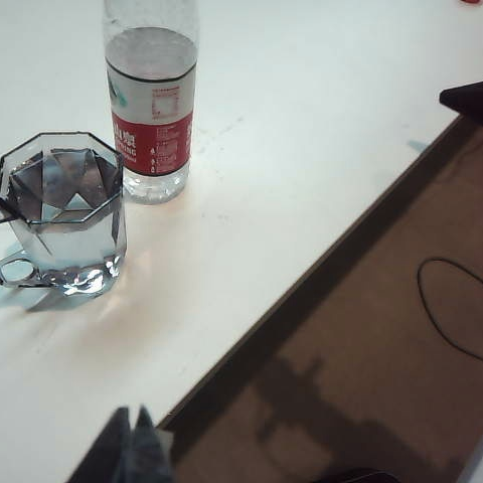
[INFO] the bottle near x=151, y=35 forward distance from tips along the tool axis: 10 in
